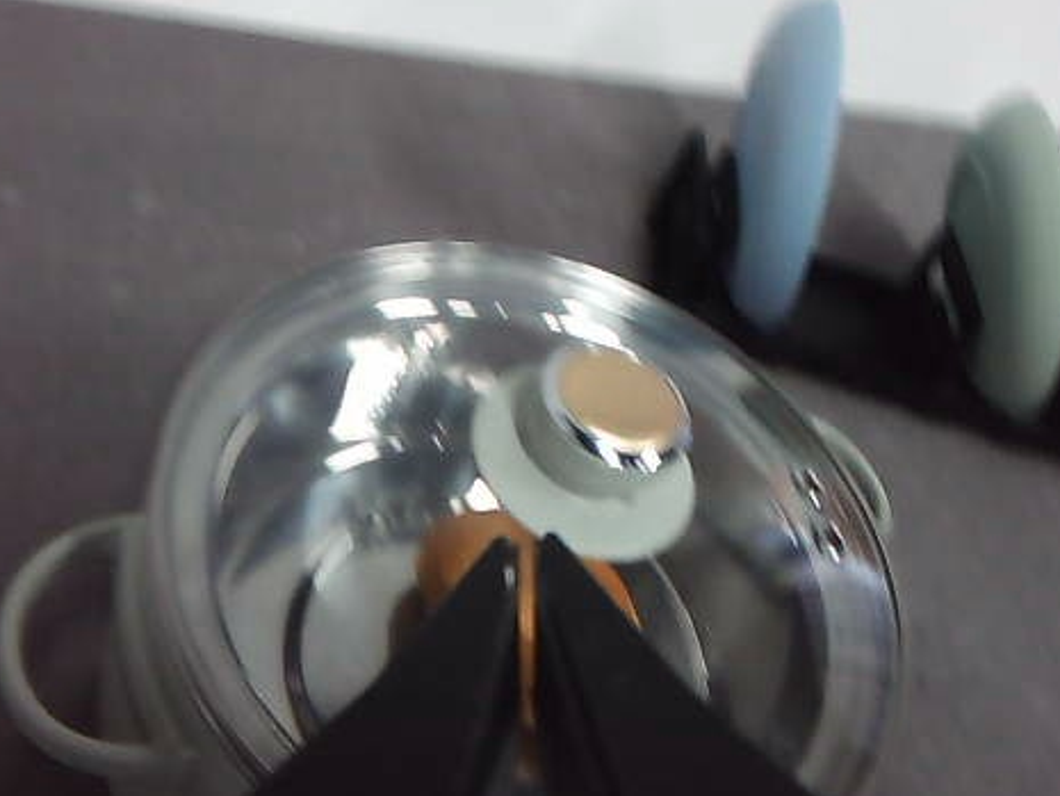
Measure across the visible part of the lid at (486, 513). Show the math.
Physical size ≈ 24.5 cm
Edge pixels: (152, 495), (876, 535)
Apparent size = sqrt((876 - 152)^2 + (535 - 495)^2) = 725 px
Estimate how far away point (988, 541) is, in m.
0.61
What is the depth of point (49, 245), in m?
0.53
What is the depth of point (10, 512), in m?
0.42
